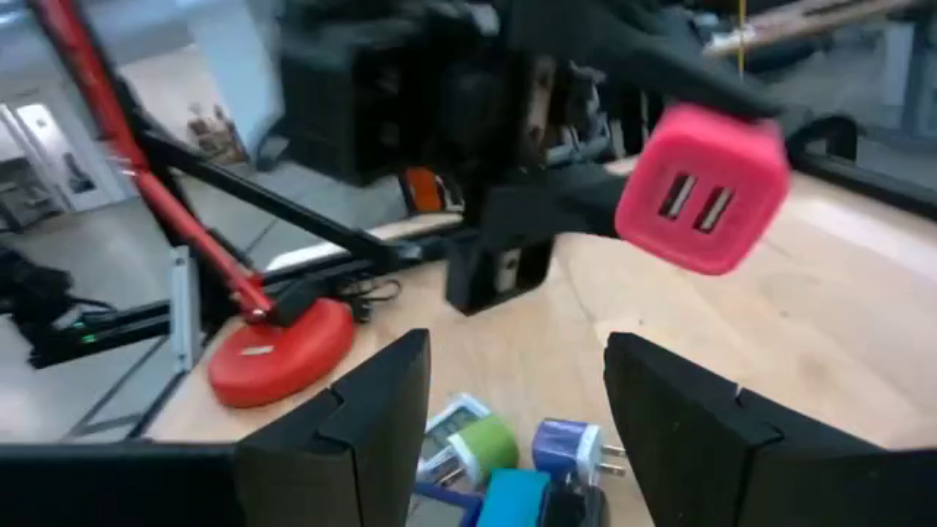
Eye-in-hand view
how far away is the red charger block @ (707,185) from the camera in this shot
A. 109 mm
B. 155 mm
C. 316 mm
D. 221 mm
A. 109 mm
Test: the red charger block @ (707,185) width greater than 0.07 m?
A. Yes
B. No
B. No
